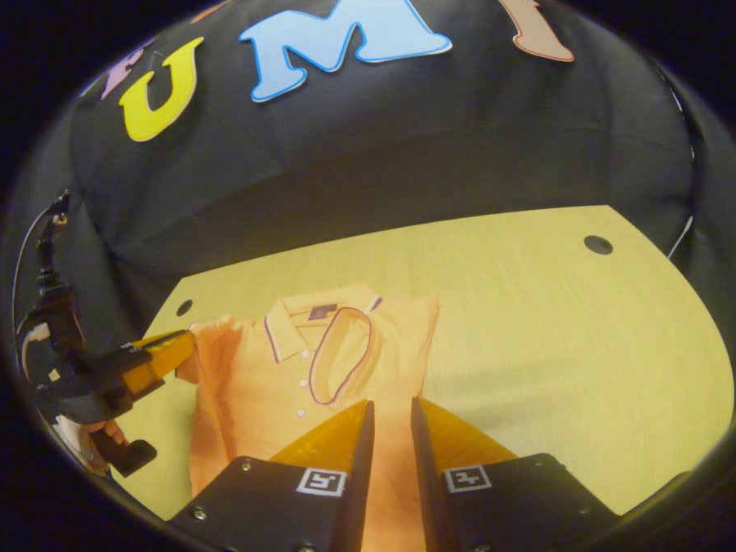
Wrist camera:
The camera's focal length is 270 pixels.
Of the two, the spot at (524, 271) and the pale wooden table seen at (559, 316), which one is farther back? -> The spot at (524, 271) sits farther back.
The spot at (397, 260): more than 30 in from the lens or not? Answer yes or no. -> No
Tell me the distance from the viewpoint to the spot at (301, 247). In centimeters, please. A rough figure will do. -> It's roughly 61 cm from the lens.
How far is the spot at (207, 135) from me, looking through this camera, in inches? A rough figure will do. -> It's roughly 16 in from the lens.
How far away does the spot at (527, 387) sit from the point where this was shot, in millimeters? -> 204 mm, roughly.
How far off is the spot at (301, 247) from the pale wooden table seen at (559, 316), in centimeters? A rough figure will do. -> Around 54 cm, point to point.
